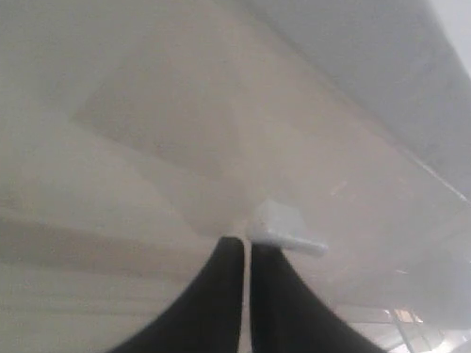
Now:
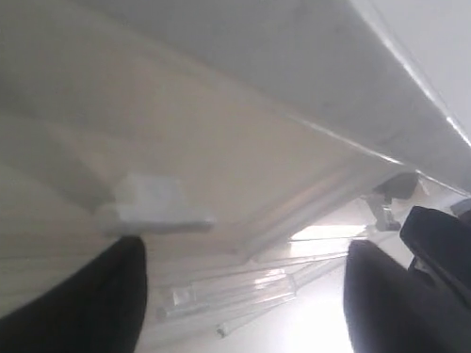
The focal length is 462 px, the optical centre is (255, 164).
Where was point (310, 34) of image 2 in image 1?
[451, 113]
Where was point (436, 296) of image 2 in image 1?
on the gripper
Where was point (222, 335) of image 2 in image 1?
out of view
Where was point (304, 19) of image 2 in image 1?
[451, 105]
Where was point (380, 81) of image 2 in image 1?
out of view
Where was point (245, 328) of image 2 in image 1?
out of view
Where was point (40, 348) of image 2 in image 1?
on the gripper
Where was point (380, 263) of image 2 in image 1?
on the gripper
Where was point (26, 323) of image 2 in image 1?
on the gripper
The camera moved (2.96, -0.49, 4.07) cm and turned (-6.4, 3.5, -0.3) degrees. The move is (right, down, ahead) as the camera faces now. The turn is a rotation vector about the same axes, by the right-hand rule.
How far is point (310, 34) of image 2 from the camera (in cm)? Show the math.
Match in image 1: (451, 113)
Lens distortion: small
Without the rotation = (451, 113) rotated by (6.4, -3.5, 0.3) degrees = (422, 63)
Parallax in x = 422 − 310 = 112 px
Pixels from centre = 422 − 255 = 167 px
Depth = (focal length × move right − pixels from centre × move ahead) ÷ parallax = (462 × 2.96 − 167 × 4.07) ÷ 112 = (1367.52 − 679.69) ÷ 112 = 687.83 ÷ 112 = 6.1 cm
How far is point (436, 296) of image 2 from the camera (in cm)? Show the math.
Match in image 1: it moves with the camera, so can't triangulate
Estimated depth ≈ 8.9 cm
